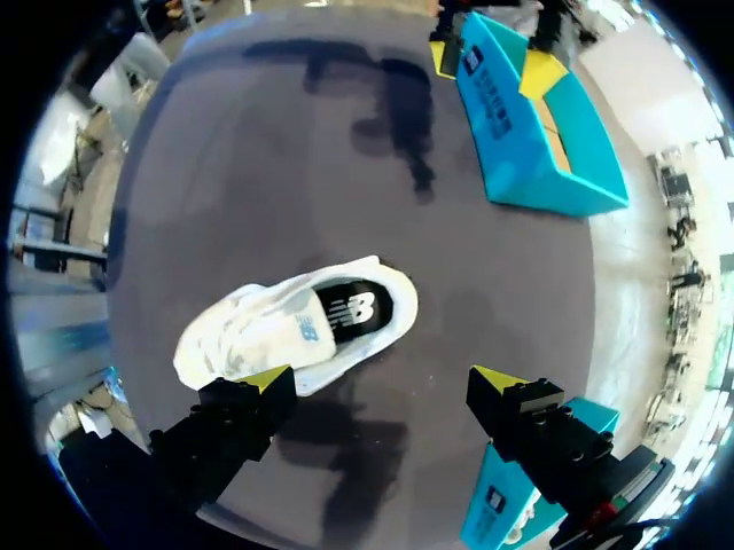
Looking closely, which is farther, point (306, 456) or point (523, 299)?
point (523, 299)

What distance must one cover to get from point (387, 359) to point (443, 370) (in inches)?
3.29

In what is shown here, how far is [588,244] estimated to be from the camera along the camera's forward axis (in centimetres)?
39.8

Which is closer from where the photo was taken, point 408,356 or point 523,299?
point 408,356

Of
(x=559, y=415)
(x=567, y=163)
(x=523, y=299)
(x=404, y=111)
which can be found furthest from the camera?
(x=567, y=163)

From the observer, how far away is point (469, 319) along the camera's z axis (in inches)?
12.61

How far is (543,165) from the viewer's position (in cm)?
21.3

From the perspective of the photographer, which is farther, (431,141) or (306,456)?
(431,141)

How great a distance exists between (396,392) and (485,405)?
233mm

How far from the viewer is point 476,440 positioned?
1.068ft

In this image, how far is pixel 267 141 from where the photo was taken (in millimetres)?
265

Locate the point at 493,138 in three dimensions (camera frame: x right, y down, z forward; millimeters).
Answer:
(164, -214, 286)

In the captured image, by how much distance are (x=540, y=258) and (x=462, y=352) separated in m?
0.217

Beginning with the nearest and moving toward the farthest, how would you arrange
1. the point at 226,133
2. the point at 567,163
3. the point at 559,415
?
the point at 559,415 < the point at 226,133 < the point at 567,163

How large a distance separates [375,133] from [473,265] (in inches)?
9.19

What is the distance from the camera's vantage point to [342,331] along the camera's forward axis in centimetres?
24.1

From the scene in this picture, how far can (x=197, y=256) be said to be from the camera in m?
0.244

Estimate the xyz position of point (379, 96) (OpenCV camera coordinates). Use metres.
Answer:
(-0.007, -0.292, 0.299)

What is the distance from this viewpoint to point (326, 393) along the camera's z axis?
277mm

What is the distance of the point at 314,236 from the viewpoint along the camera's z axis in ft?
0.913

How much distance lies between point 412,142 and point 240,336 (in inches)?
12.86

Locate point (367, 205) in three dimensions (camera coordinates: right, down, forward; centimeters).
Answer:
(-2.0, -9.6, 29.2)

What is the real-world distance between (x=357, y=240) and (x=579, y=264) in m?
0.457
